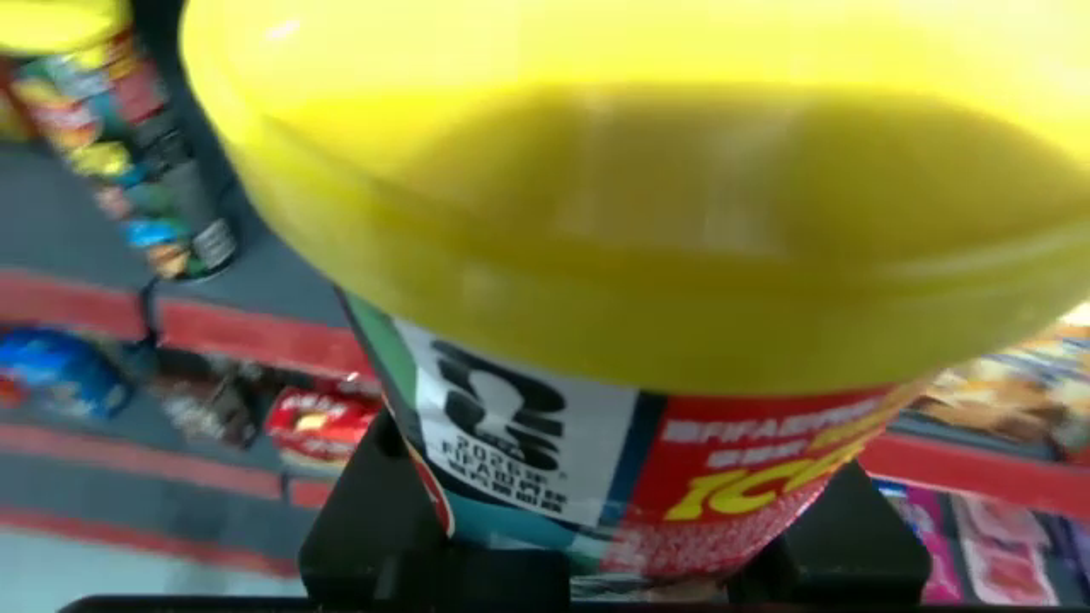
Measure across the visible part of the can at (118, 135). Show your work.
True size ≈ 18.1 cm
Opposite edges: (68, 53), (204, 276)
Size in the image = √((204 − 68)² + (276 − 53)²) = 261 px
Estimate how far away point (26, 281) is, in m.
0.437
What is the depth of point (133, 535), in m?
1.108
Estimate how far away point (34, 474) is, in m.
1.155
